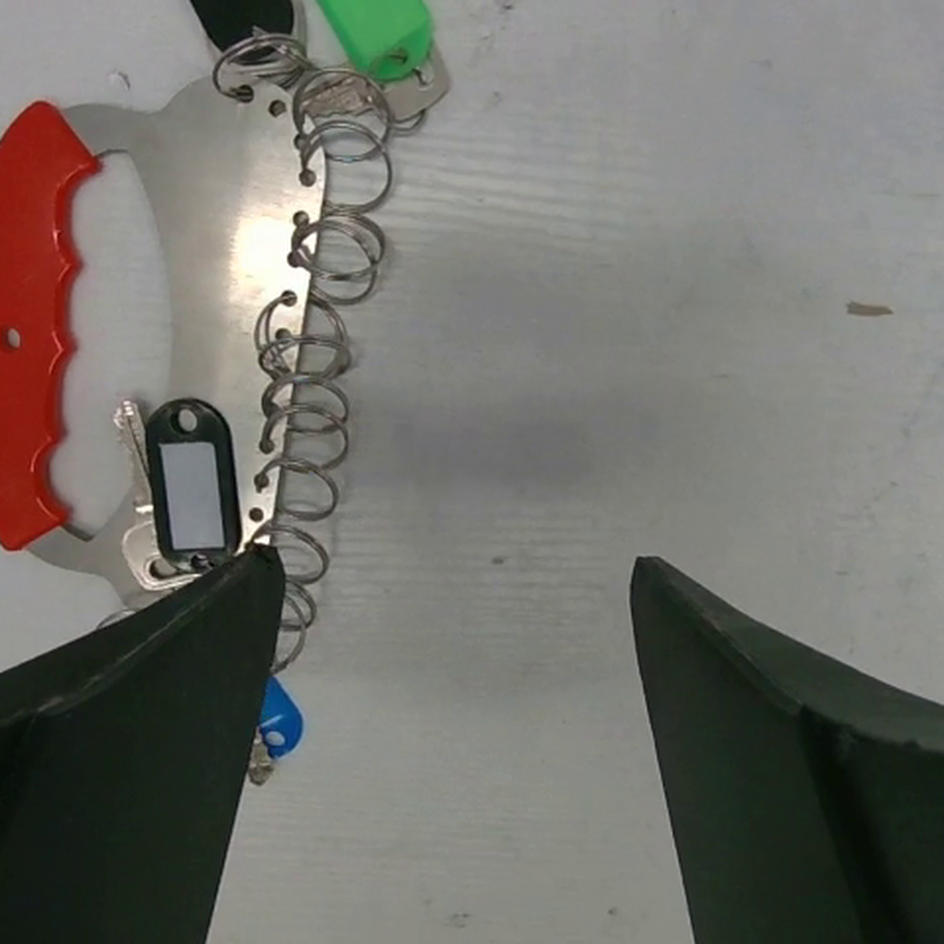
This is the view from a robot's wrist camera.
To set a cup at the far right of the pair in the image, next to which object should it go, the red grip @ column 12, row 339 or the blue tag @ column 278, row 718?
The blue tag
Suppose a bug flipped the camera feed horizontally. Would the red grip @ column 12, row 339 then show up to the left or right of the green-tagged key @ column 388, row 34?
Right
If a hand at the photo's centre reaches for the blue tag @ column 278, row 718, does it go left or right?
Left
